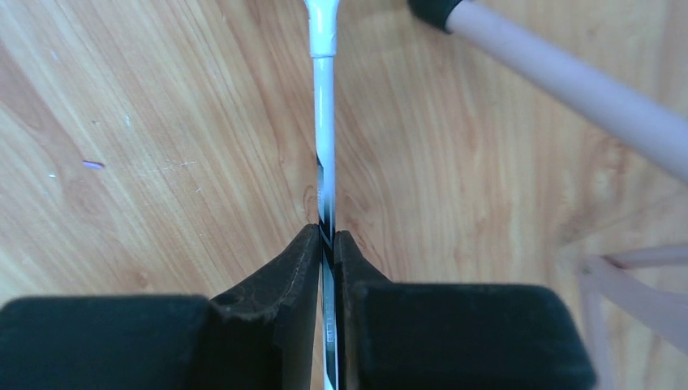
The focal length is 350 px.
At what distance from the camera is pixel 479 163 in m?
0.202

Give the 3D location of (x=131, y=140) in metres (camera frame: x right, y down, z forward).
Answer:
(-0.091, -0.023, 0.151)

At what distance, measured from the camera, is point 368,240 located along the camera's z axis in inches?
7.98

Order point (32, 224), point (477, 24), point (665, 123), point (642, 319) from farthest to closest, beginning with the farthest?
point (642, 319) → point (32, 224) → point (477, 24) → point (665, 123)

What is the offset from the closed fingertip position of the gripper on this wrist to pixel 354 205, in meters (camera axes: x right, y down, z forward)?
(0.013, -0.011, 0.042)

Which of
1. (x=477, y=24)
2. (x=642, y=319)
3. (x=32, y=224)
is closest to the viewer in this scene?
(x=477, y=24)

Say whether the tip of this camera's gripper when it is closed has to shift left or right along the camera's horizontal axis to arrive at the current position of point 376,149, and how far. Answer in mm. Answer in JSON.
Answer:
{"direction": "right", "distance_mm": 24}

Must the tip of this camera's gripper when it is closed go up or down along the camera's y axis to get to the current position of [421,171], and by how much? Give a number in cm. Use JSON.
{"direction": "up", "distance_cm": 3.0}

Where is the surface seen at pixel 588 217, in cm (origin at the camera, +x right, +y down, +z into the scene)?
(17.4, 1.7, 24.2)

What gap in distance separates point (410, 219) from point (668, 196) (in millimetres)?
208

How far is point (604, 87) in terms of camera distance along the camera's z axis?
10.5 cm

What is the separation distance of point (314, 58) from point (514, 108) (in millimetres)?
129

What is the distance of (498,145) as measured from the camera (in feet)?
0.656

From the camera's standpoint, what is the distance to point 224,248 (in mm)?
182

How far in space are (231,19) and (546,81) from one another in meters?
0.122

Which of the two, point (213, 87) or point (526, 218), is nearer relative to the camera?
point (213, 87)

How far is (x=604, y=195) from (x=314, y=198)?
0.203 meters

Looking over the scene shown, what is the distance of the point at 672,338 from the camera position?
0.176 m

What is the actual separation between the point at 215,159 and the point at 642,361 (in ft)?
1.434

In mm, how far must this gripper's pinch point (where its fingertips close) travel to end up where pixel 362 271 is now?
57

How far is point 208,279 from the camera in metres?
0.187

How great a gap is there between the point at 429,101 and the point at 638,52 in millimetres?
133

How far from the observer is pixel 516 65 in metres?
0.125

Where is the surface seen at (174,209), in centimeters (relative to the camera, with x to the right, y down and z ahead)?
(-8.0, 0.8, 16.7)

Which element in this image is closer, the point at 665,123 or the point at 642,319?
the point at 665,123

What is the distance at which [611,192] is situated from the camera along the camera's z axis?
23.9 cm

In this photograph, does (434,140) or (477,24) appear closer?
(477,24)
